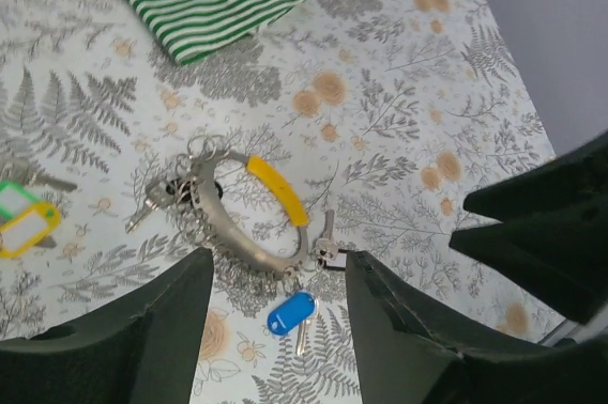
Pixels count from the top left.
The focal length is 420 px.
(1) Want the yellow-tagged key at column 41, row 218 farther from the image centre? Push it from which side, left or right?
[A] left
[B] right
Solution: [B] right
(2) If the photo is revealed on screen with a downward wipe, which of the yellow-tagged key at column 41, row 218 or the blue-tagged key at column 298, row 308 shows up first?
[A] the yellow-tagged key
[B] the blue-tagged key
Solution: [A] the yellow-tagged key
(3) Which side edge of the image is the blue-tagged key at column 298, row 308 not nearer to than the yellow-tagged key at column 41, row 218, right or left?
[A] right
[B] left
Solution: [B] left
